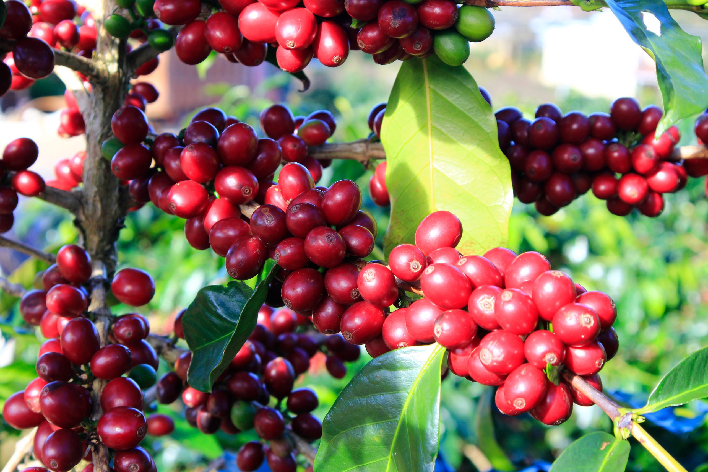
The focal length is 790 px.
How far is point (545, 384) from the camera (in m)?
0.24
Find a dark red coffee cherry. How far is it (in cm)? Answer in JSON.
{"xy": [362, 322], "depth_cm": 25.8}
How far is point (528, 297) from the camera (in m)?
0.24
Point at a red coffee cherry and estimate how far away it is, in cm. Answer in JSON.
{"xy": [575, 324], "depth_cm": 22.6}
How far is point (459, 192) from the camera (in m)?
0.32
